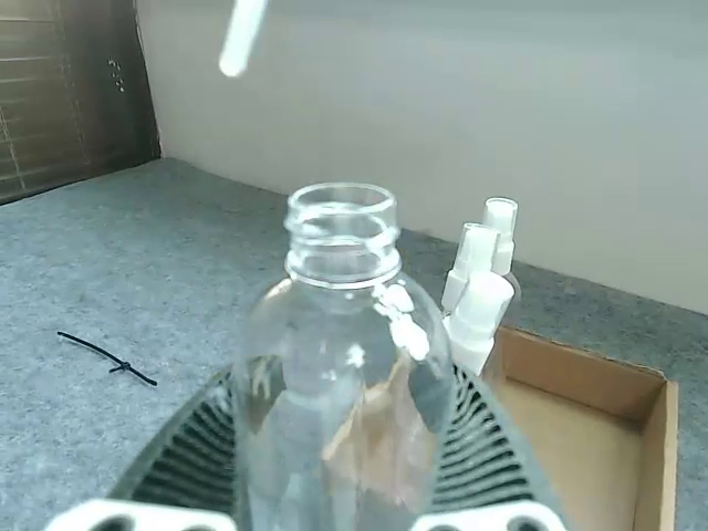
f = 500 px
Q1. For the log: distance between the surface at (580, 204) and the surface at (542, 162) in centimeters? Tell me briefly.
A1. Around 5.1 cm.

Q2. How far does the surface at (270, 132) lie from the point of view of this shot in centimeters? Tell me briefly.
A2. Roughly 62.3 cm.

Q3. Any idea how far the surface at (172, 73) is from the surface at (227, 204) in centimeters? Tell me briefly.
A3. I get 21.5 cm.

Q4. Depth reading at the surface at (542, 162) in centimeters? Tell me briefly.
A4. Roughly 45.3 cm.

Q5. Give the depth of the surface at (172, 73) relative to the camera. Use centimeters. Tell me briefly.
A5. 67.9 cm from the camera.

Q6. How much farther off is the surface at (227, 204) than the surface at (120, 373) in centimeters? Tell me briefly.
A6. Depth difference is 26.0 cm.

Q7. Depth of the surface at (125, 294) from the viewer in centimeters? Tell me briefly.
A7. The depth is 44.4 cm.

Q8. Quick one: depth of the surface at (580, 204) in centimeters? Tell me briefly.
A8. Around 45.0 cm.

